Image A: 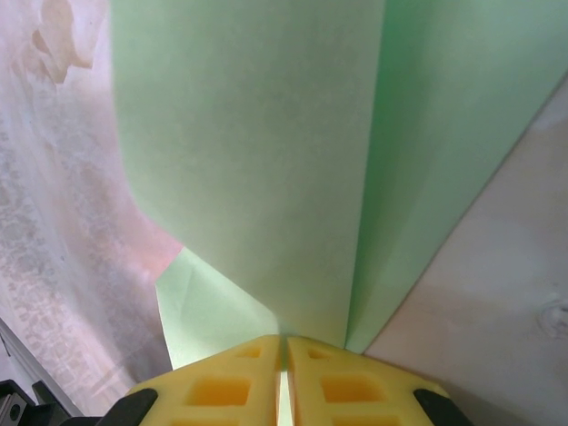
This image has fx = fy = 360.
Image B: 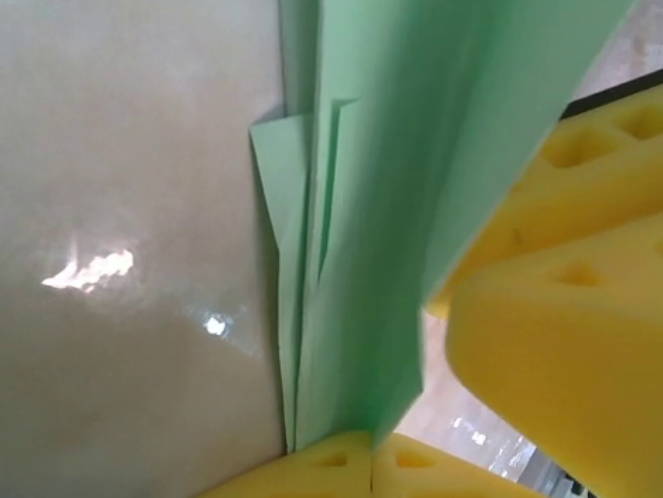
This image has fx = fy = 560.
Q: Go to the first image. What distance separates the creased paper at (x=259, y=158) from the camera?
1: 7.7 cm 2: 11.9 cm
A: 1: 7.7 cm
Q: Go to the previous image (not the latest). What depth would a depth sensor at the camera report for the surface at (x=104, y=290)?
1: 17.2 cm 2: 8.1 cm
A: 1: 17.2 cm
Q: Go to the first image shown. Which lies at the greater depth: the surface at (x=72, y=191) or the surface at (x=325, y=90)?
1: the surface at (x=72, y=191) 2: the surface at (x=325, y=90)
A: 1: the surface at (x=72, y=191)
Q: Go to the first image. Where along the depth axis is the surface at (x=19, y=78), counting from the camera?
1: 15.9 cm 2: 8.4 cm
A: 1: 15.9 cm
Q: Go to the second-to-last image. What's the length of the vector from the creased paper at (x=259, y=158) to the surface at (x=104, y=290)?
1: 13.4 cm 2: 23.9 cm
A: 1: 13.4 cm
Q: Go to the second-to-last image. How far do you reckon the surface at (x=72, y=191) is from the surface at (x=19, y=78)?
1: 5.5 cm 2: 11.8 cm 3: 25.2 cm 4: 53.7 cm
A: 1: 5.5 cm
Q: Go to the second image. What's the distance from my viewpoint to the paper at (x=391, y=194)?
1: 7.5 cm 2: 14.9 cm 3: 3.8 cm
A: 1: 7.5 cm
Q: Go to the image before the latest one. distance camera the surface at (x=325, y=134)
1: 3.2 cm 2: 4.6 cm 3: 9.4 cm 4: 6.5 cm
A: 4: 6.5 cm
